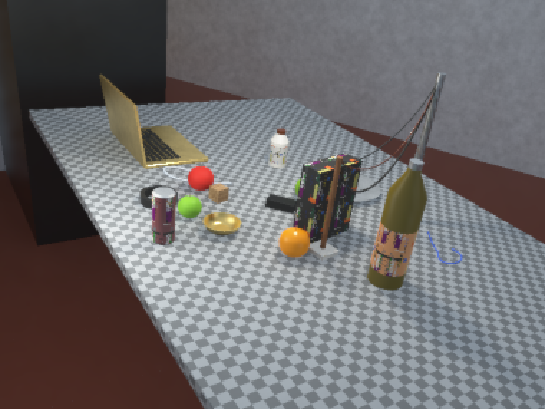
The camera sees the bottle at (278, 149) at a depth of 1.7 metres.
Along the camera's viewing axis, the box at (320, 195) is 1.3 metres out.
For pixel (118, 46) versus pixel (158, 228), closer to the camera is pixel (158, 228).
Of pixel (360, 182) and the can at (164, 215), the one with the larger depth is pixel (360, 182).
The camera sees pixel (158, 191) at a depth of 1.2 metres.
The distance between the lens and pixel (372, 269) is 1.2 metres.
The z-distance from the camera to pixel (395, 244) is 1.1 metres.
